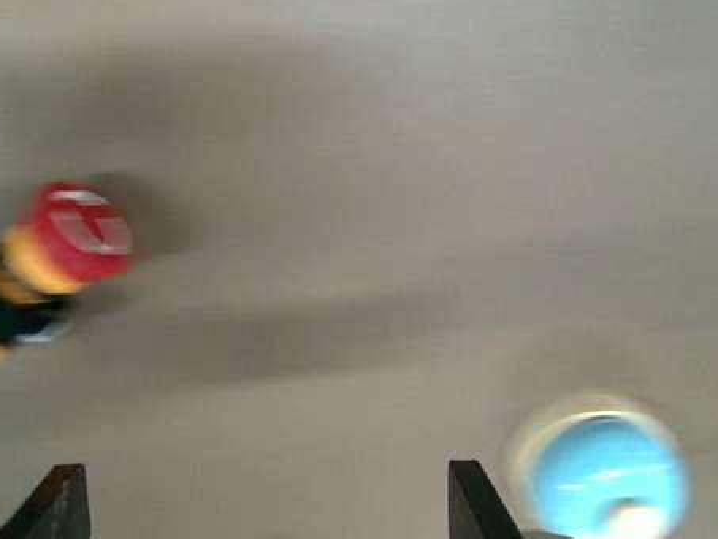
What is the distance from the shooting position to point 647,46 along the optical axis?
0.220m

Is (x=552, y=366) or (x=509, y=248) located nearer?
(x=509, y=248)

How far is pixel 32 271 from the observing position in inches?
7.65

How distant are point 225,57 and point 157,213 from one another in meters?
0.062

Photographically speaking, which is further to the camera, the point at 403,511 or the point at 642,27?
the point at 403,511

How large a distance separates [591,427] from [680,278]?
0.226ft

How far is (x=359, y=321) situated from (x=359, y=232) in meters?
0.037

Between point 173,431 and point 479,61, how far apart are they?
0.191 metres

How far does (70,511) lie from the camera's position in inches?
5.35

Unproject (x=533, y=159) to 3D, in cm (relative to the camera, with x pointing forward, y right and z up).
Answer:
(23.0, 6.4, 4.1)

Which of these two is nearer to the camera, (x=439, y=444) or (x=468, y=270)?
(x=468, y=270)

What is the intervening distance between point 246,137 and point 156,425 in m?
0.128

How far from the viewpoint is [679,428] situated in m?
0.280

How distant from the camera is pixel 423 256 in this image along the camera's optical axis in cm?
23.9

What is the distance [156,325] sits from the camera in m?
0.239

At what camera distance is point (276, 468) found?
0.268 meters

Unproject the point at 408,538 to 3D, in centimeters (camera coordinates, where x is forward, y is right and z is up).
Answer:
(28.8, 2.2, -12.4)

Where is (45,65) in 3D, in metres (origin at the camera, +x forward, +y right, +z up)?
(0.201, -0.108, 0.070)

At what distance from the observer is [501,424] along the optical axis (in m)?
0.271

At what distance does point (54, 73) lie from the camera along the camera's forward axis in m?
0.202

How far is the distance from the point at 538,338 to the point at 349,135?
0.114 meters

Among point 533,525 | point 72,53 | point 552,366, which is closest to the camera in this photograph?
point 72,53

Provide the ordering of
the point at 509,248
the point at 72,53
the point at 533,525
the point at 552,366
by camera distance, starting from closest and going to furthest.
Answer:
the point at 72,53, the point at 509,248, the point at 552,366, the point at 533,525
